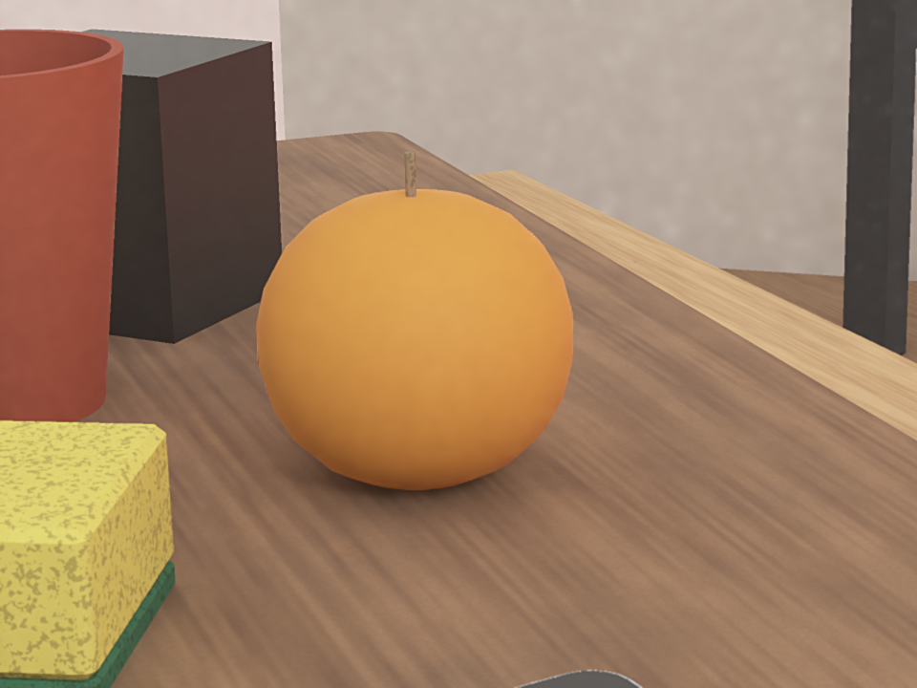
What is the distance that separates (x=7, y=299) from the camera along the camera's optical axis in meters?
0.57

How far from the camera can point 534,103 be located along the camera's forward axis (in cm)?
327.4

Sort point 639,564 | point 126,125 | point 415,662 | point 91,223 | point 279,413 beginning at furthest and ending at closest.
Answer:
point 126,125
point 91,223
point 279,413
point 639,564
point 415,662

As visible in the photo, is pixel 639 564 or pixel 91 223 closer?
pixel 639 564

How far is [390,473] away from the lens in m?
0.52

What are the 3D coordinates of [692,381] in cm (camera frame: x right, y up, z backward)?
(6.2, -1.0, -61.6)

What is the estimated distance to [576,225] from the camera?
2.556 feet

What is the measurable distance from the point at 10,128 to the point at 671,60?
2686 millimetres

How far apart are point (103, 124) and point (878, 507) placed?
21.1 cm

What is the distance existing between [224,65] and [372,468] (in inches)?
7.25

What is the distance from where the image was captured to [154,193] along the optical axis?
0.65m

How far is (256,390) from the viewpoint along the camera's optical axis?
618 mm

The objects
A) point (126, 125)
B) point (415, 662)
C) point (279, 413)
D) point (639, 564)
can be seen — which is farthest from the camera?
point (126, 125)

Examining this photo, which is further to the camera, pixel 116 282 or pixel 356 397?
pixel 116 282

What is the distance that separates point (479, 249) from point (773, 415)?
0.365ft

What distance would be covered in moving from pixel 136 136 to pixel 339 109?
274.3cm

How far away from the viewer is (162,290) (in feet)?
2.15

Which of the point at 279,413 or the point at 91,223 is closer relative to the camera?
the point at 279,413

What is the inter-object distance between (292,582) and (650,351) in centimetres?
18.0

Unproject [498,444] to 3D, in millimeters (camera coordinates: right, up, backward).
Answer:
(9, -23, -523)

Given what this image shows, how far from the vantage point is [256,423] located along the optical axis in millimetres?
592

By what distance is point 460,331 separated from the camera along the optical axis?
0.51m

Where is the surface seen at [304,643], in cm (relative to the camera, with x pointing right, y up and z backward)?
(-3.1, -6.0, -46.4)
